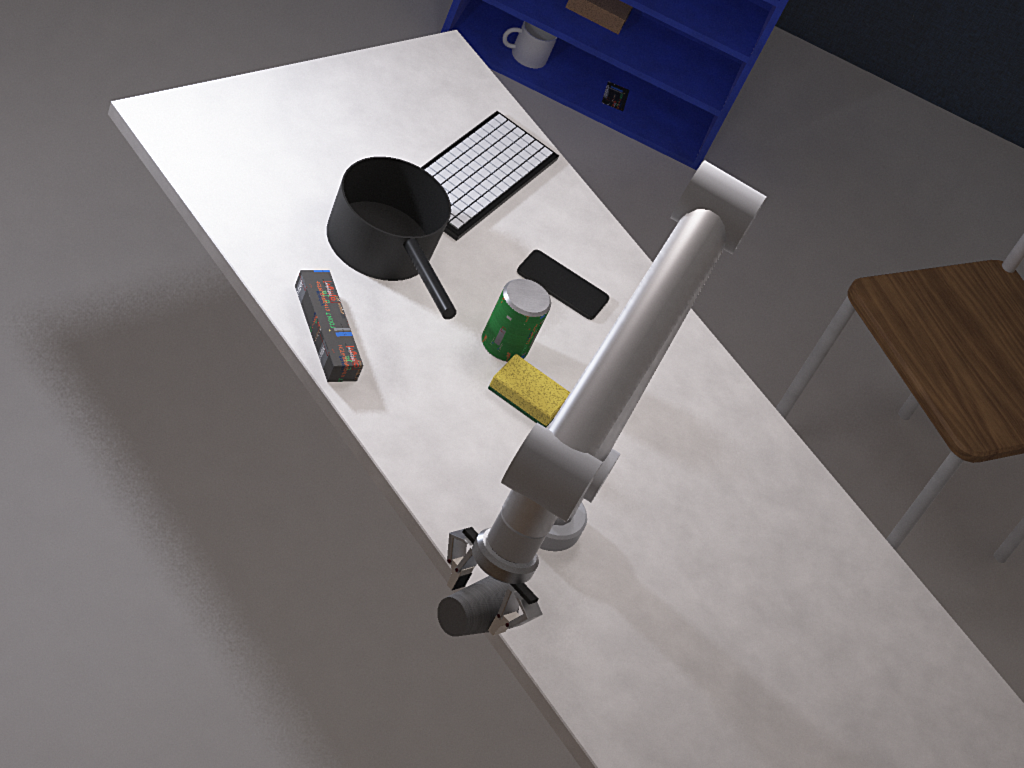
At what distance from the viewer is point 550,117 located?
15.927ft

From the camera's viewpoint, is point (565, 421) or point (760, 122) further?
point (760, 122)

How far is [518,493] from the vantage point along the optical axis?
2370 millimetres

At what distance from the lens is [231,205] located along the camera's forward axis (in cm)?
321.5

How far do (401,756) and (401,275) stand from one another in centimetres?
87.1

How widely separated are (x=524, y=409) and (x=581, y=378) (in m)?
0.720

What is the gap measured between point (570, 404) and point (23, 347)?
1803mm

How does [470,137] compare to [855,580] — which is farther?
[470,137]

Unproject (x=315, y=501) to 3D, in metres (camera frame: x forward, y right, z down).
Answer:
(3.900, -0.355, 0.212)

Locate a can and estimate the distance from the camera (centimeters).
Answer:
(516, 319), 312.0 centimeters

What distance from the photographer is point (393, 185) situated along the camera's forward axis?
3.294m

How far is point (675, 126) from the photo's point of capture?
4.958 m

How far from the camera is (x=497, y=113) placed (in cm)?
354.1

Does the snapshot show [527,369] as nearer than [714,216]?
No

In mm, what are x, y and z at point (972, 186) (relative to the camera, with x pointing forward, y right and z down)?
(5215, 1112, -477)

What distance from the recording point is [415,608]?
3815mm

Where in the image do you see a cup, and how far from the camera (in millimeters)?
(472, 608), 2442 millimeters

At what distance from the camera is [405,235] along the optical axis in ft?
10.796

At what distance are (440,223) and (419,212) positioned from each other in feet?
0.204
